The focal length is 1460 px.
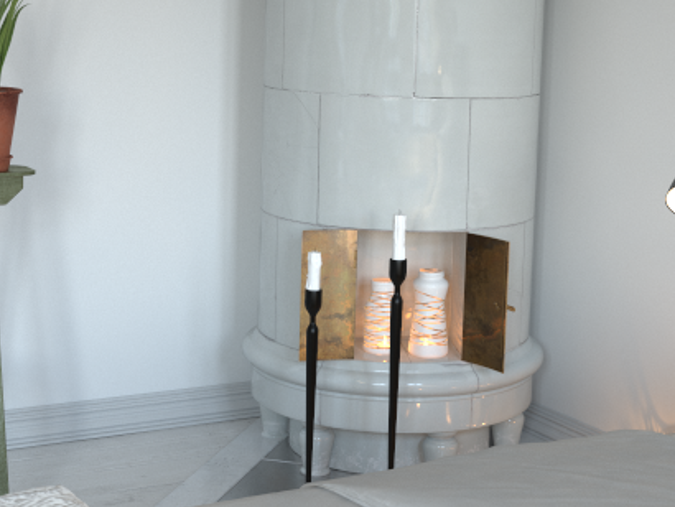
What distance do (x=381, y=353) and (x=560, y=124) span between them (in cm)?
81

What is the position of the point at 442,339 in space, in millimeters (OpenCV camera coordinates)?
(253, 207, 3536)

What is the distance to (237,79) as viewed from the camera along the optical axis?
3.97 m

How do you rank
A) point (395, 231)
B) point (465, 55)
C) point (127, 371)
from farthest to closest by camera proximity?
point (127, 371) → point (465, 55) → point (395, 231)

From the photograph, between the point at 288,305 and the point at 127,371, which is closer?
the point at 288,305

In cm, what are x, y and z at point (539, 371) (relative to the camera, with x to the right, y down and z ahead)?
(55, 32, 398)

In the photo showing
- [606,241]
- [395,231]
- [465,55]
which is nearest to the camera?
[395,231]

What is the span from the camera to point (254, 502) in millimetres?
1902

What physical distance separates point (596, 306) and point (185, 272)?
3.65 feet

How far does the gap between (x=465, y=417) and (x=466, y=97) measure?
77 cm

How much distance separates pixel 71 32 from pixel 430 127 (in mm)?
993

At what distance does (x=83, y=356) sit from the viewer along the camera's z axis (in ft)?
12.8

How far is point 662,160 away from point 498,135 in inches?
15.9

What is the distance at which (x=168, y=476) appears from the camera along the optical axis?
11.8 ft

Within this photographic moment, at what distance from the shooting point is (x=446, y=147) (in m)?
3.41

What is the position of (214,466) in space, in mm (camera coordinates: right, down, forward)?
(-303, 527, 3669)

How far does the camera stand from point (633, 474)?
73.6 inches

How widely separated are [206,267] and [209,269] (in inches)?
0.5

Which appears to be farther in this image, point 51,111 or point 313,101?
point 51,111

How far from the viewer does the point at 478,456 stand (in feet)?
6.69

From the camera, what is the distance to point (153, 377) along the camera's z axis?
4.00m

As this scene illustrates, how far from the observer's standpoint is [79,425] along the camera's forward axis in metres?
3.88

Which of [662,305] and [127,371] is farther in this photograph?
[127,371]
